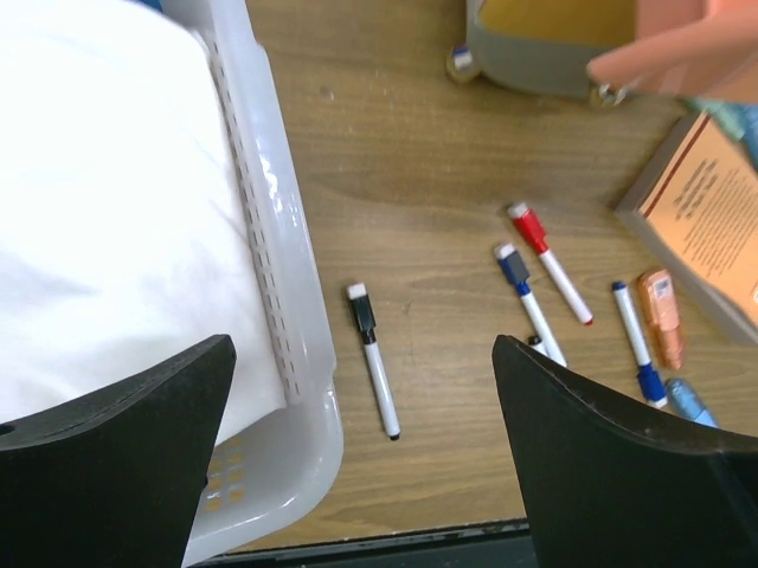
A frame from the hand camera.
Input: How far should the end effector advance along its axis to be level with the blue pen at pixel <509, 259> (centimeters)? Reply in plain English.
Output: Approximately 14.8 cm.
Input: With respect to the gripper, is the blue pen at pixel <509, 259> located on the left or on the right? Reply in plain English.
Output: Right, that's it.
